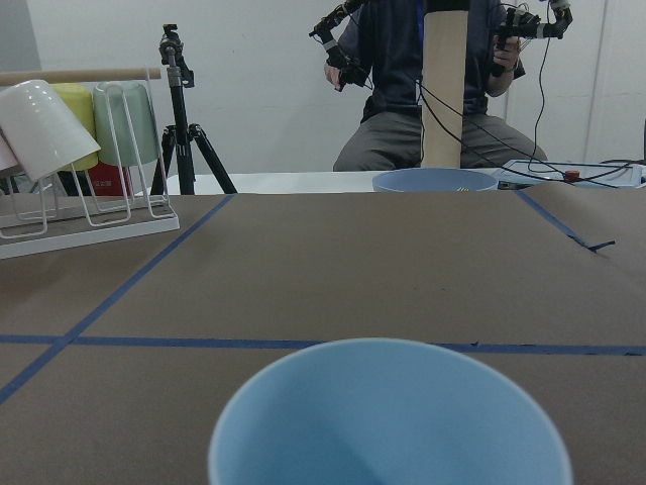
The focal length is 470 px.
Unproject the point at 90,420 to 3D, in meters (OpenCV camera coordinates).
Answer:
(-0.119, 0.089, 0.238)

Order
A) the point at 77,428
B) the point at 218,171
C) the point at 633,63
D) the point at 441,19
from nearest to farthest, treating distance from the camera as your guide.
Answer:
the point at 77,428 < the point at 218,171 < the point at 441,19 < the point at 633,63

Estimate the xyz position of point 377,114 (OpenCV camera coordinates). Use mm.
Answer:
(183, -446, 1606)

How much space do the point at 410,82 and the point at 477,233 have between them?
1.220 metres

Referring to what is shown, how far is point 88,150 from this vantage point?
1.542ft

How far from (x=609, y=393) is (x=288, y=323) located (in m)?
0.192

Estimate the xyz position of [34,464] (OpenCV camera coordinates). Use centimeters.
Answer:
(-13.2, 10.0, 21.2)

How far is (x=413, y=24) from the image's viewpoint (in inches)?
60.11

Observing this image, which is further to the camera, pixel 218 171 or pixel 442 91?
pixel 442 91

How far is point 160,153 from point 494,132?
1.155 meters

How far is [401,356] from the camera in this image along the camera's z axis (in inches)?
6.46

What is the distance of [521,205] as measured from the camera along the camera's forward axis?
0.574 metres

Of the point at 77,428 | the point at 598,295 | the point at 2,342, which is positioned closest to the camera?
the point at 77,428

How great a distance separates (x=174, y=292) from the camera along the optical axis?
379 mm

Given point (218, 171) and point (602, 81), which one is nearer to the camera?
point (218, 171)

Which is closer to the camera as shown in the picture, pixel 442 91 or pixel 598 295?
pixel 598 295

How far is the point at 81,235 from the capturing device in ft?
1.622

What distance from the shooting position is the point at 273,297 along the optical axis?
362mm

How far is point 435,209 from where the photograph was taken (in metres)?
0.571

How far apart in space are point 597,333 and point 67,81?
542 mm

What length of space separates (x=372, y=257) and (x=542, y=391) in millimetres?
210

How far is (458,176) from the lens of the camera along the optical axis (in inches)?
32.26

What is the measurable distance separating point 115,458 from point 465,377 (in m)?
0.164
